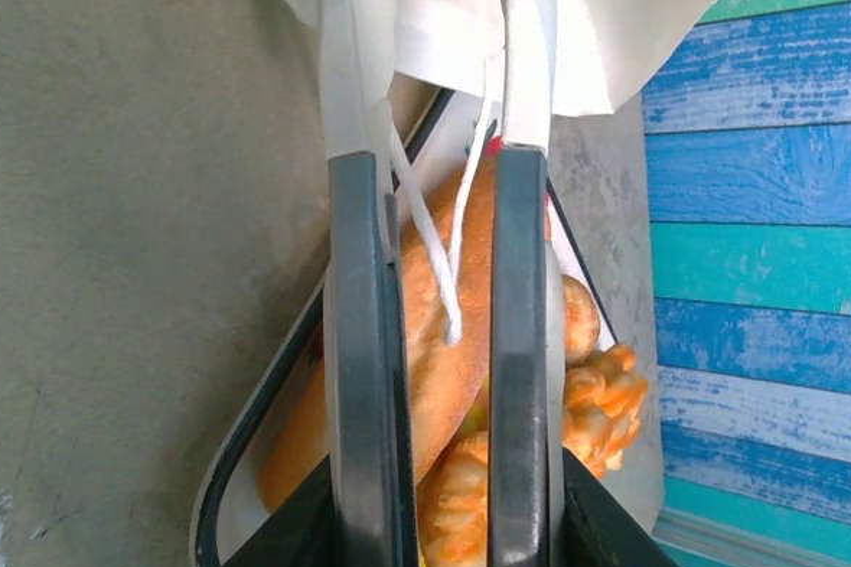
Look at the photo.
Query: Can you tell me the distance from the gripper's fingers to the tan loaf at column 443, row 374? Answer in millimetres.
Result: 111
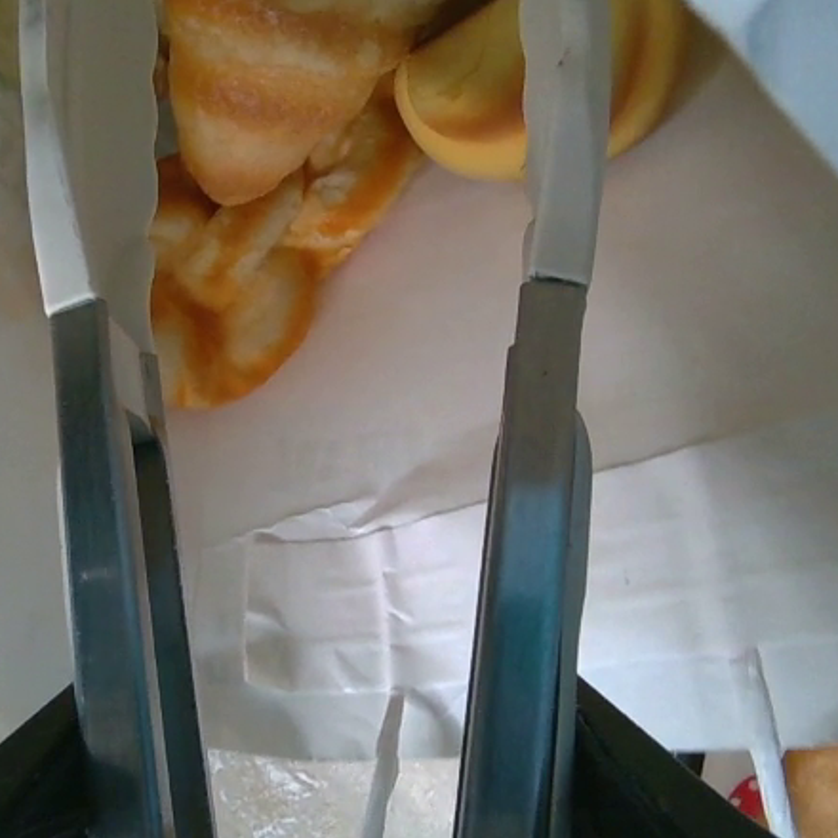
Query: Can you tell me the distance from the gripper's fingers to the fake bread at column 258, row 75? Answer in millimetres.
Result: 135
